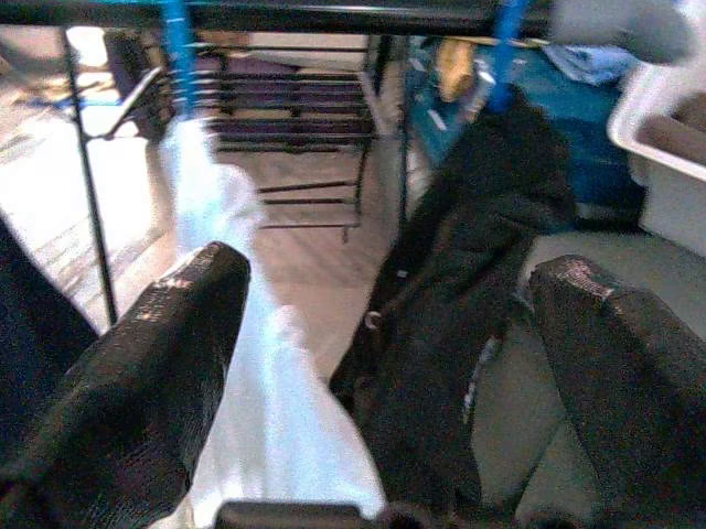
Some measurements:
Measured from the camera, the surface at (549, 343) is 9.5 centimeters away.
The depth of the surface at (663, 493) is 6.3 centimeters.
Measured point to point, the surface at (663, 493) and the surface at (549, 343) are 3.6 centimeters apart.
The surface at (646, 494) appears at a camera distance of 6.5 centimeters.
The distance between the camera and the surface at (213, 386) comes out to 8.1 centimeters.
The surface at (671, 357) appears at a camera distance of 6.5 centimeters.
The distance from the camera to the surface at (114, 513) is 6.0 centimeters.
